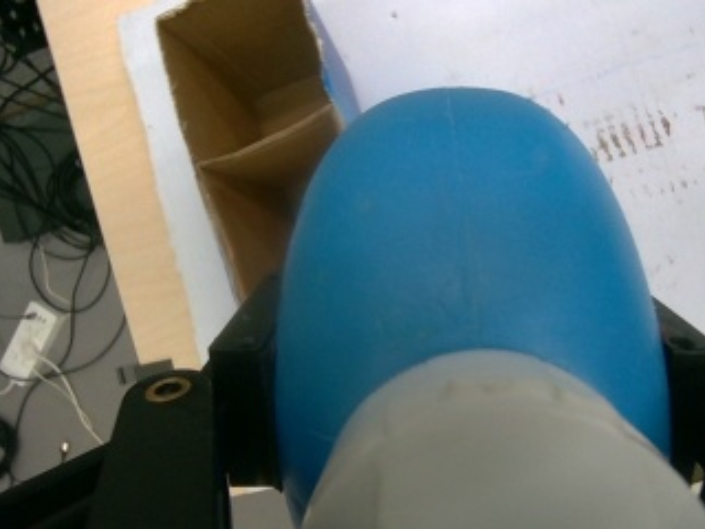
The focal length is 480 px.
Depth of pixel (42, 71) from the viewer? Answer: Maybe 125.3 cm.
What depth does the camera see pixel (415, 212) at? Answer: Roughly 7.5 cm from the viewpoint.
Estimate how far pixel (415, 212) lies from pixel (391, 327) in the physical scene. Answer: About 1.9 cm.
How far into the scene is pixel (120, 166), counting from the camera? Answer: I'd estimate 53.5 cm.
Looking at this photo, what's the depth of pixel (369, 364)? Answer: It's about 6.8 cm away.
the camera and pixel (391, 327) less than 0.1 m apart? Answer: yes
